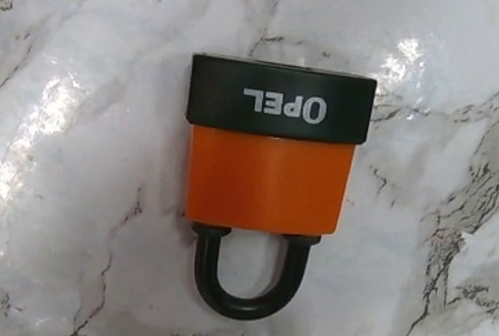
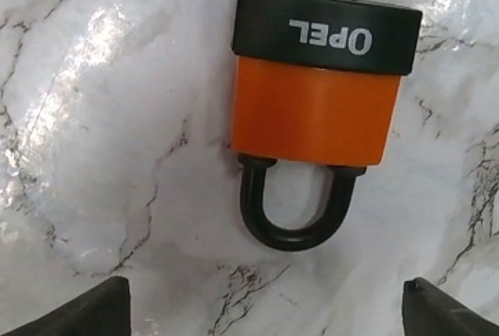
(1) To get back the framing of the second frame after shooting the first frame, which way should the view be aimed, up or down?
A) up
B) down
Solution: B) down
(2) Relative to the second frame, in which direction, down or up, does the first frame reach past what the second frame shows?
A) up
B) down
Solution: A) up
